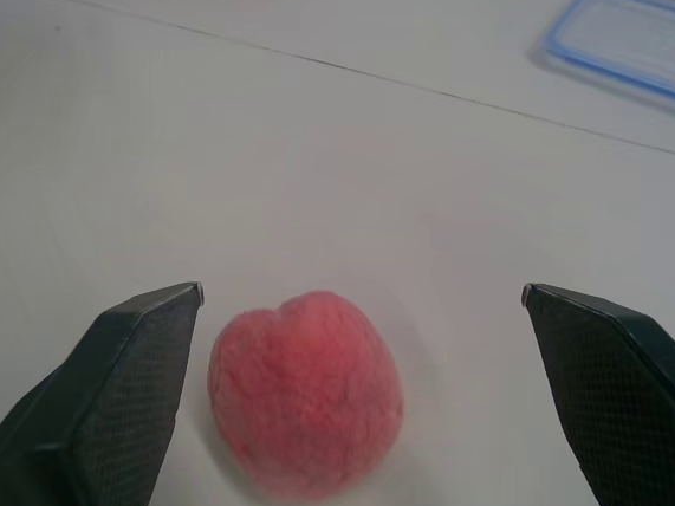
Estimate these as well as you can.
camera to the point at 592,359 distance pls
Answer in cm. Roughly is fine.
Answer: From where the picture was taken, the point at 592,359 is about 8 cm away.
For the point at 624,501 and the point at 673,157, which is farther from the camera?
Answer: When the point at 624,501 and the point at 673,157 are compared by camera distance, the farther is the point at 673,157.
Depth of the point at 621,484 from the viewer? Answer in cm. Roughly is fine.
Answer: Relative to the camera, the point at 621,484 sits at a depth of 7 cm.
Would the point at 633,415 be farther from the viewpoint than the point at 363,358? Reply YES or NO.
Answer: NO.
